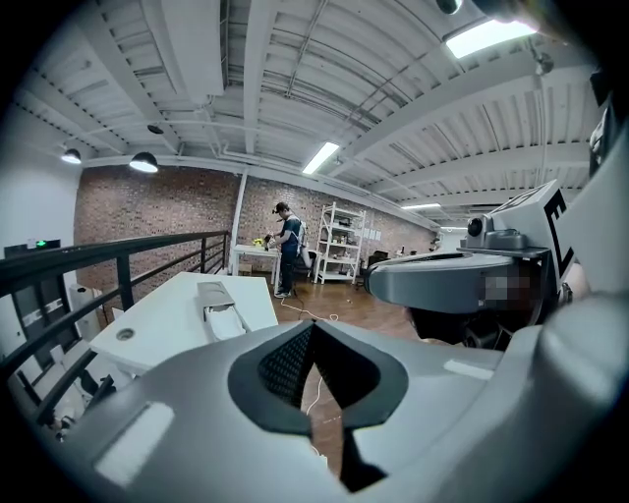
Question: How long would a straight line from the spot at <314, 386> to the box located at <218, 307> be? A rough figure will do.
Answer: 1.0 metres

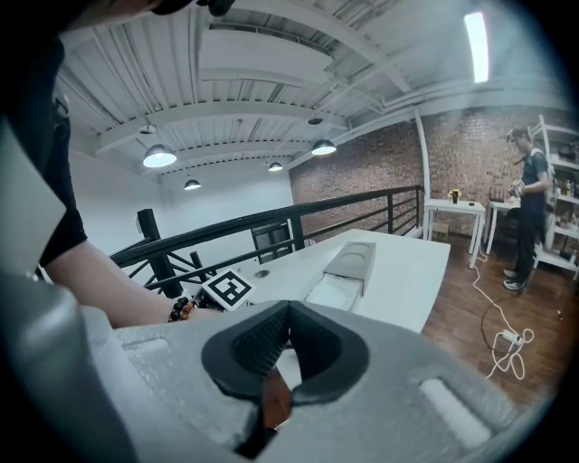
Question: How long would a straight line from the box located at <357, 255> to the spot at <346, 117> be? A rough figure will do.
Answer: 4.1 metres

